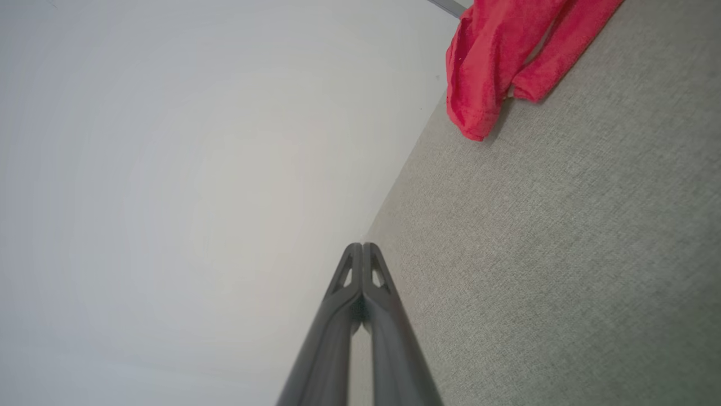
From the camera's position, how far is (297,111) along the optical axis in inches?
22.03

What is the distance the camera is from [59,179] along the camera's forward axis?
20.53 inches

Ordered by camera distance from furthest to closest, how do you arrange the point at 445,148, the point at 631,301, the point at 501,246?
the point at 445,148 → the point at 501,246 → the point at 631,301

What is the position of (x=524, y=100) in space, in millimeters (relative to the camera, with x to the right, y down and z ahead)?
(123, -93, 204)

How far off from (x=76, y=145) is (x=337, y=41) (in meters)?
0.531

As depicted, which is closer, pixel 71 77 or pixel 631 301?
pixel 631 301

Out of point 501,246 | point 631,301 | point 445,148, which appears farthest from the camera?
point 445,148

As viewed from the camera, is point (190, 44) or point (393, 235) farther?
point (190, 44)

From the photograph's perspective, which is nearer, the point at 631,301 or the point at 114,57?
the point at 631,301

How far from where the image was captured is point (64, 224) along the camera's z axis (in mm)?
564

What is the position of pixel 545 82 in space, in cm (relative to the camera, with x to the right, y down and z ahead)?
(12.8, -9.8, 18.8)

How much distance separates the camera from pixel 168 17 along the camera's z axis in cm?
44.5

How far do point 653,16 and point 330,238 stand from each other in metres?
0.614

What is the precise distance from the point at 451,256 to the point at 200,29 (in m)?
0.557

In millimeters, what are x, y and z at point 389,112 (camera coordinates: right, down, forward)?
(62, -237, 586)

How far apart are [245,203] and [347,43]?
38.2cm

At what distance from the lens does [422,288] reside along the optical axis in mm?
247

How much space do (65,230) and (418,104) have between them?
0.802 metres

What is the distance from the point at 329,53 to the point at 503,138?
43.2cm

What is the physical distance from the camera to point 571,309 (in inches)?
5.30

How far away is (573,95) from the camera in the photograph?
167 mm

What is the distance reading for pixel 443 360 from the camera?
7.81 inches

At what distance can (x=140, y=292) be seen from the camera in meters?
0.658
